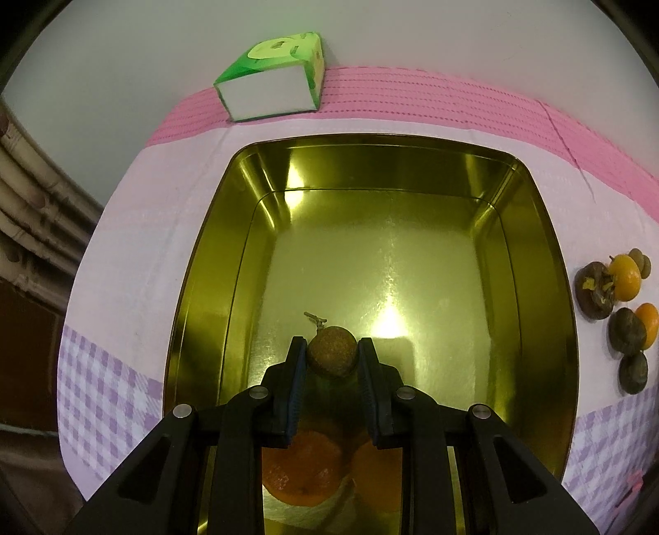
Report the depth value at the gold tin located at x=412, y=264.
14.2 cm
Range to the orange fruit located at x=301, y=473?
7.9 cm
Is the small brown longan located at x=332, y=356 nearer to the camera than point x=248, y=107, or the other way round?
the small brown longan located at x=332, y=356
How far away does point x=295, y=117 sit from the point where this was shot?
21.4 cm
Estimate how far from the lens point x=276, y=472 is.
8.0 cm
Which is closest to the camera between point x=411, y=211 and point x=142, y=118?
point x=411, y=211
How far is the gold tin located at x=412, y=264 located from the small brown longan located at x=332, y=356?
7.1 cm
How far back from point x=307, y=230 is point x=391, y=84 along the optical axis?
6.8 cm
